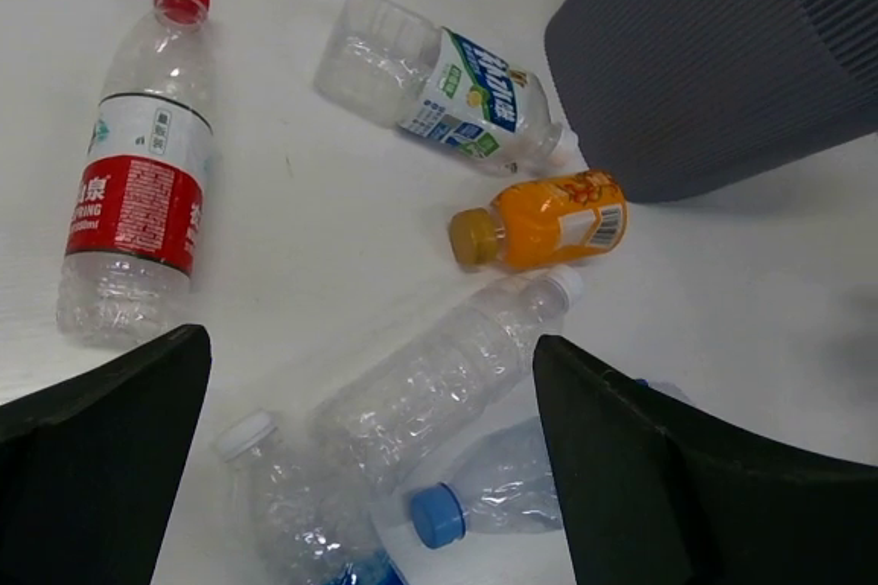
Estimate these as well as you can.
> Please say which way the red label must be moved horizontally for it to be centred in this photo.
right
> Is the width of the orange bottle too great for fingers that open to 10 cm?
no
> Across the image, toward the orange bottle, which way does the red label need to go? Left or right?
right
